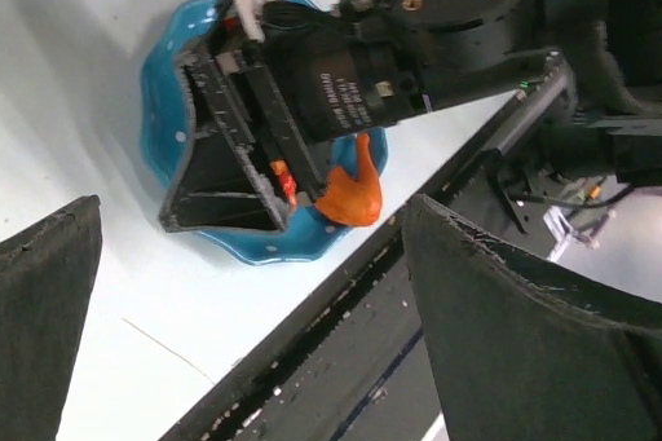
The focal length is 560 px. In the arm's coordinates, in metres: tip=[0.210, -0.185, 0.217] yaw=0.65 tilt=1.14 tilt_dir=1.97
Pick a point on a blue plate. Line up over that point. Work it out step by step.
Blue plate: at (296, 246)
Going straight down, the gripper lands at: (83, 232)
Offset right in the picture ~ 0.142 m
Offset up in the picture ~ -0.007 m
Picture right, in the arm's axes = (cos(yaw), sin(yaw)) = (cos(0.65), sin(0.65)) = (0.796, 0.605)
Picture up, in the arm's axes = (-sin(yaw), cos(yaw)) = (-0.605, 0.796)
Move = offset right * picture right + offset up * picture up = 0.142 * (0.796, 0.605) + (-0.007) * (-0.605, 0.796) = (0.117, 0.080) m
Target = tip + move = (0.210, -0.185) + (0.117, 0.080) = (0.327, -0.105) m
Distance to move = sqrt(0.117**2 + 0.080**2) = 0.142 m
Already lined up (within 0.02 m)? 0.142 >= 0.02, so no
